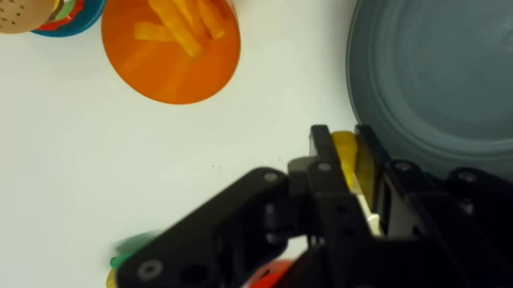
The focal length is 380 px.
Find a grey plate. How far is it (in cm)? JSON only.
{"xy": [476, 37], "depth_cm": 28.8}
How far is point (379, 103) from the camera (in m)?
0.303
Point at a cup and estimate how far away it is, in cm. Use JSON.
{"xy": [142, 74], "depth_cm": 23.7}
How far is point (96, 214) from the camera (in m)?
0.384
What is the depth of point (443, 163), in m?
0.320
